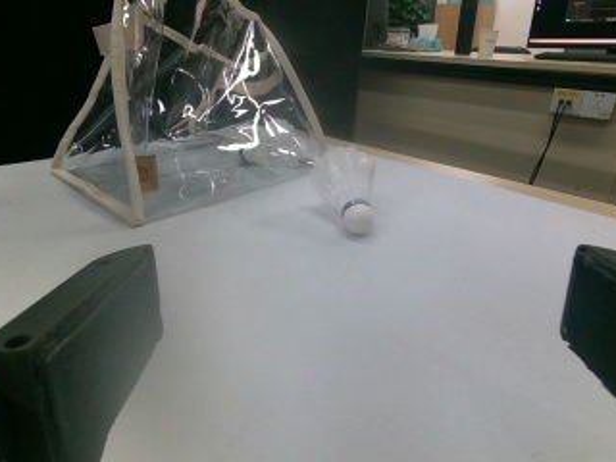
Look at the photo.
**So how far away from us is pixel (x=545, y=418) in this picture? Roughly is fine. Reply in plain English.**
Pixel (x=545, y=418) has a depth from the camera of 18 centimetres.

**So how far away from us is pixel (x=553, y=230) in this picture? Roughly is fine. Reply in plain English.**
Pixel (x=553, y=230) has a depth from the camera of 36 centimetres.

**So how far away from us is pixel (x=70, y=176) in this picture? Roughly is fine. Reply in plain English.**
Pixel (x=70, y=176) has a depth from the camera of 45 centimetres.

**So how far away from us is pixel (x=183, y=95) in this picture? Roughly is fine. Reply in plain English.**
Pixel (x=183, y=95) has a depth from the camera of 41 centimetres.

**So how far away from us is pixel (x=145, y=218) in this picture? Roughly is fine. Reply in plain English.**
Pixel (x=145, y=218) has a depth from the camera of 36 centimetres.

